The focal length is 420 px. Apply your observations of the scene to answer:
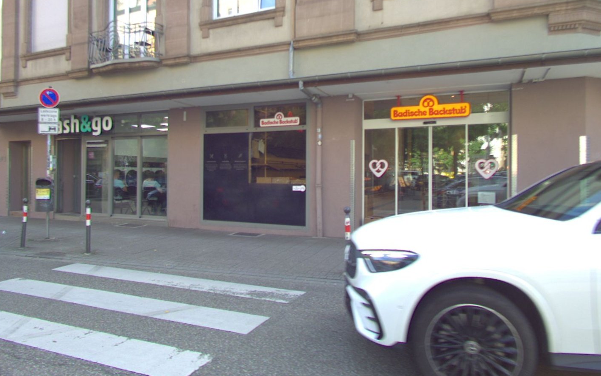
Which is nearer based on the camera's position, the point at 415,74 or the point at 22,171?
the point at 415,74

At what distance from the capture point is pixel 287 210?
30.8 feet

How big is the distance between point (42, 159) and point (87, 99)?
385cm

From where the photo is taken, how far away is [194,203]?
1031 centimetres

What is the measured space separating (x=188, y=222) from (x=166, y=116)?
3.35m

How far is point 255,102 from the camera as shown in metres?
9.60

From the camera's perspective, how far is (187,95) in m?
9.09

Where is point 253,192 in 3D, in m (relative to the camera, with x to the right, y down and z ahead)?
(-1.08, 0.09, 9.68)

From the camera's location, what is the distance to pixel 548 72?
23.6ft

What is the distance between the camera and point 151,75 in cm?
1090

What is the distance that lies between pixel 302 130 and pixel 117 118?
20.5ft

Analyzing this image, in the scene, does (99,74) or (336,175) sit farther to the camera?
(99,74)

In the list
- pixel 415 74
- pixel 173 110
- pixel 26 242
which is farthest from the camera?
pixel 173 110

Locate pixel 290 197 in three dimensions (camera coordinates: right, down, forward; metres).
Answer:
(-0.24, 0.21, 9.40)

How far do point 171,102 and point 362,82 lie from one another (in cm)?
458

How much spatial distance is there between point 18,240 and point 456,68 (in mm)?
9230

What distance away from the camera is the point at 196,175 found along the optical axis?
10236mm

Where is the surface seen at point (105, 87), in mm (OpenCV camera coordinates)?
(-5542, -2773, 11550)

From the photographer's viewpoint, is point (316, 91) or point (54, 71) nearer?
point (316, 91)

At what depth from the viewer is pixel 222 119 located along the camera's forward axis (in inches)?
458

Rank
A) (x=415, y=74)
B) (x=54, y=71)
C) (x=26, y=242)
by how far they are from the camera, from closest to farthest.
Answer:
1. (x=415, y=74)
2. (x=26, y=242)
3. (x=54, y=71)

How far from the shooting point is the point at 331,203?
8983mm

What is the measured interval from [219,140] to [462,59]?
5471 mm
